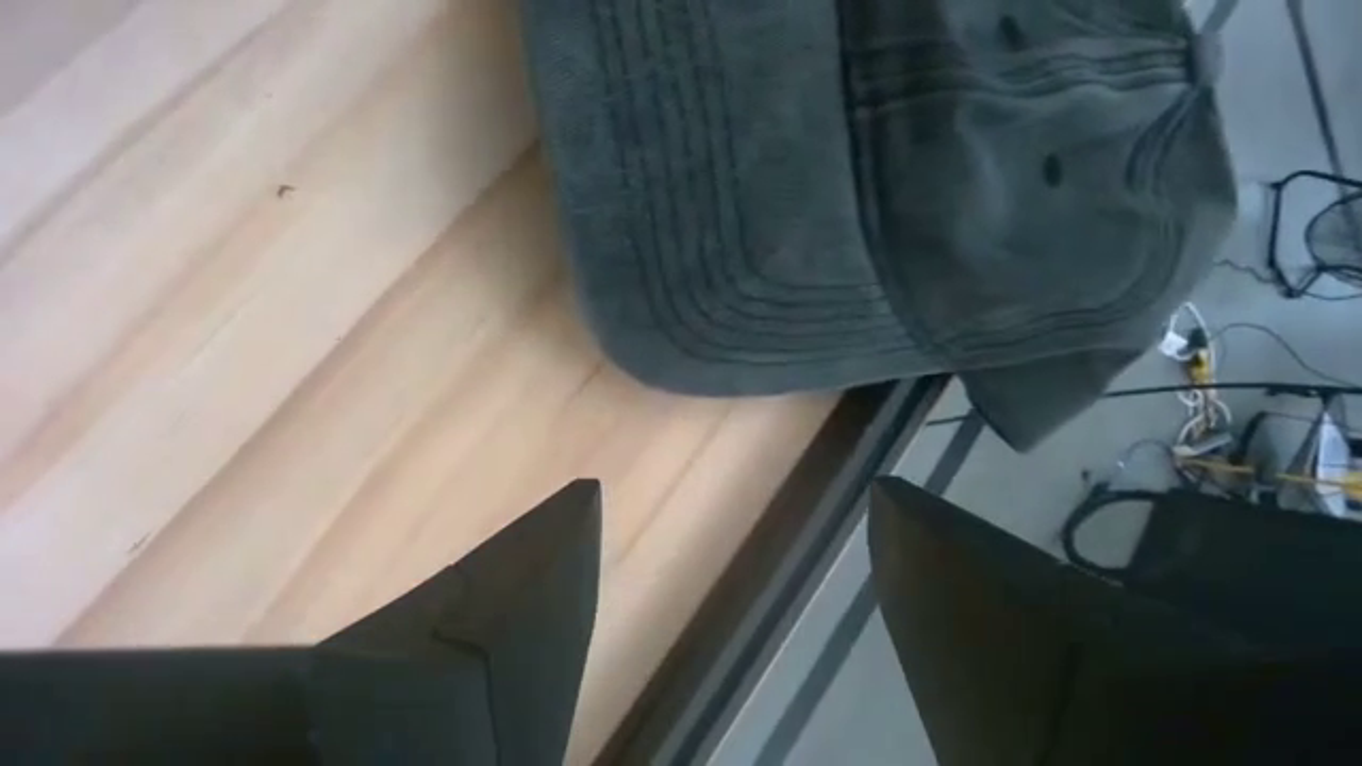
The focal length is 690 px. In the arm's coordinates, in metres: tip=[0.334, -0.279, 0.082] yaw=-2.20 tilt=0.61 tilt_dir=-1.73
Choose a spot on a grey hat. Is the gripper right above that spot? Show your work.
Grey hat: pixel (897, 188)
Where the gripper would land: (538, 429)
Offset right in the picture ≈ 0.067 m
Offset up in the picture ≈ 0.060 m
Picture right, in the arm's axes = (cos(yaw), sin(yaw)) = (cos(-2.20), sin(-2.20)) = (-0.589, -0.808)
Picture up, in the arm's axes = (-sin(yaw), cos(yaw)) = (0.808, -0.589)
Move = offset right × picture right + offset up × picture up = 0.067 × (-0.589, -0.808) + 0.060 × (0.808, -0.589) = (0.009, -0.089) m
Goal = tip + move = (0.334, -0.279) + (0.009, -0.089) = (0.343, -0.368) m
Length of the move = √(0.009² + (-0.089)²) = 0.089 m
Lined up (within 0.02 m)? 0.089 ≥ 0.02, so no
